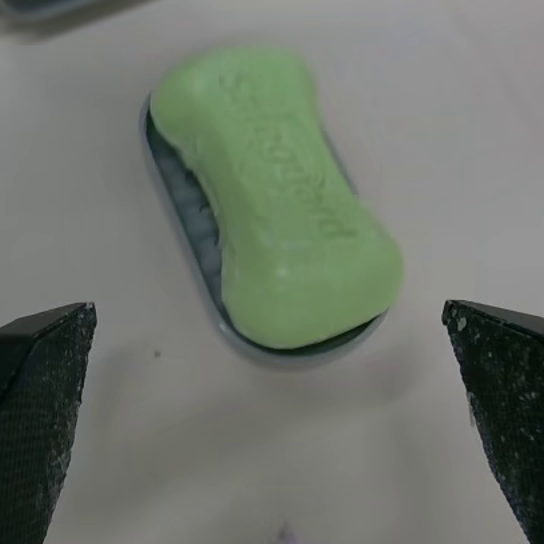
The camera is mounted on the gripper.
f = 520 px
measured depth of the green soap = 5.3 inches.
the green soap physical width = 1.9 inches.
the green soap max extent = 3.5 inches.
